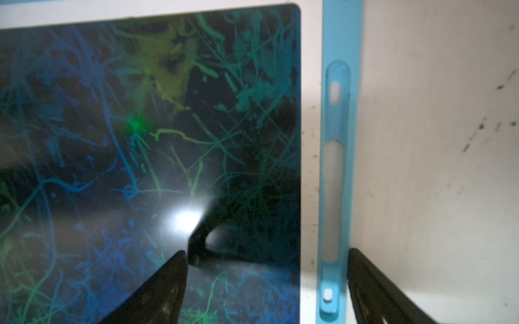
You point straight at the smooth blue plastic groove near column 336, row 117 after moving 0.033 m to the right and 0.068 m up.
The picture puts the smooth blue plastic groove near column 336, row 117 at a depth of 0.080 m.
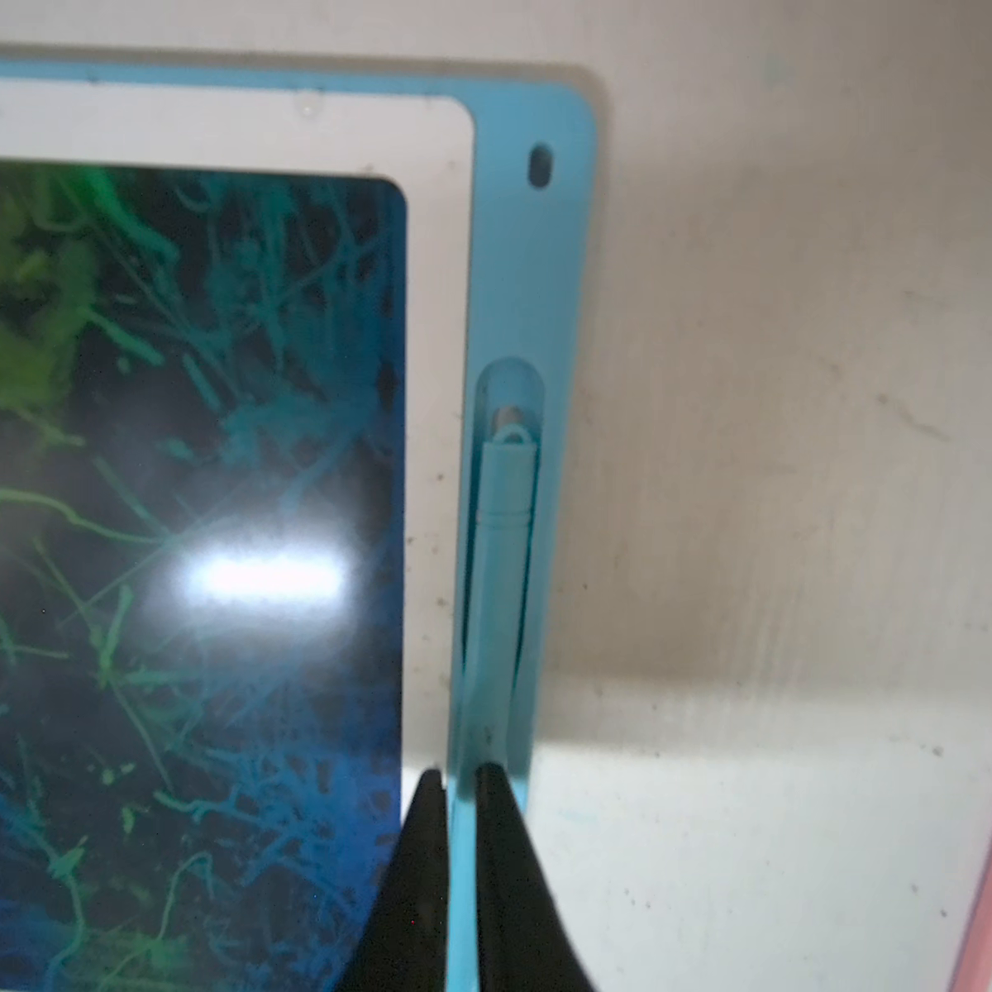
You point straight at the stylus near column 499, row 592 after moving 0.009 m to the right and 0.031 m up.
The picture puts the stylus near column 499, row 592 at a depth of 0.095 m.
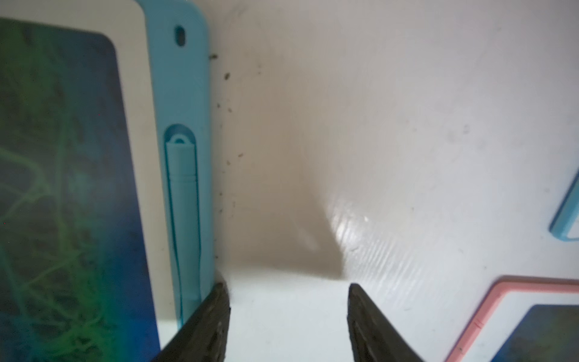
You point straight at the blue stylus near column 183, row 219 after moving 0.041 m to the left and 0.040 m up.
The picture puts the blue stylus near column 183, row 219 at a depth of 0.079 m.
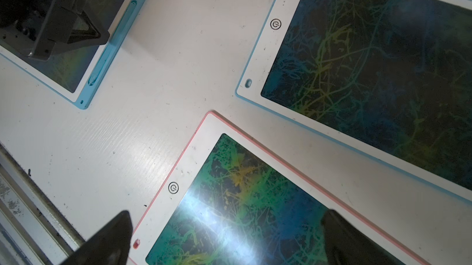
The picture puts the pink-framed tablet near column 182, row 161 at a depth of 0.232 m.
